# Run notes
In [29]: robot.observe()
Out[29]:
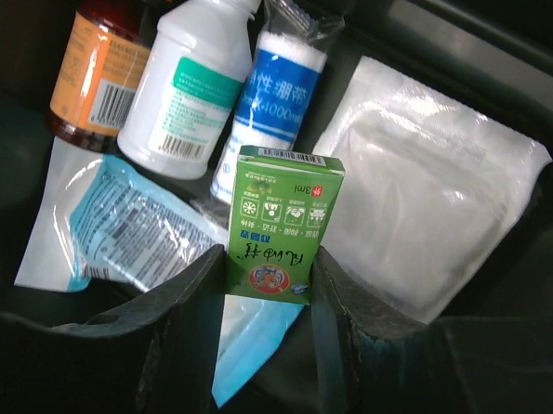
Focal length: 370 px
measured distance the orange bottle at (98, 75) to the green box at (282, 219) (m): 0.117
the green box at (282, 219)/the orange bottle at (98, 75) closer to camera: green box
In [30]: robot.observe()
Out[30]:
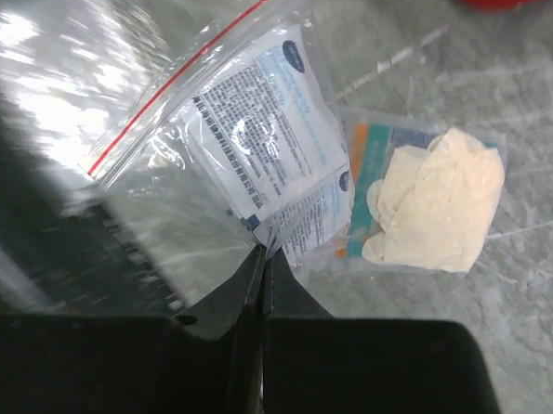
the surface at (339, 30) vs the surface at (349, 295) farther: surface at (349, 295)
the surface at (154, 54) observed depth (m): 0.186
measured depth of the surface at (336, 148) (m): 0.135
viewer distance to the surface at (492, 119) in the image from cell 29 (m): 0.159
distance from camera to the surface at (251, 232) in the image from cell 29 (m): 0.128
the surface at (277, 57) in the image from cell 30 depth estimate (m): 0.118
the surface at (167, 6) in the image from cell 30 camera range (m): 0.182
